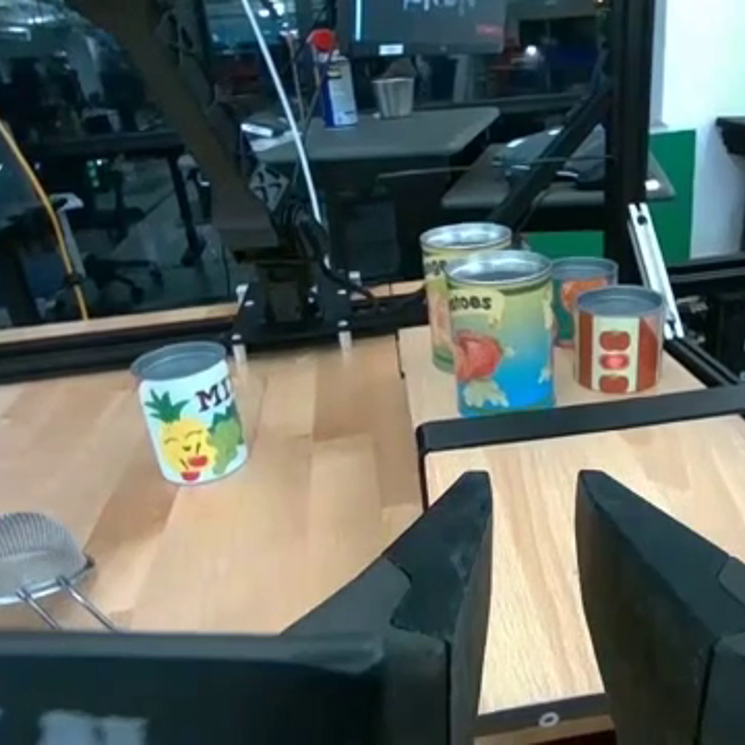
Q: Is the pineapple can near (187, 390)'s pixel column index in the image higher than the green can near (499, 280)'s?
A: No.
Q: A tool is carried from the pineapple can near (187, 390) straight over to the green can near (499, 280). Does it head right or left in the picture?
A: Right.
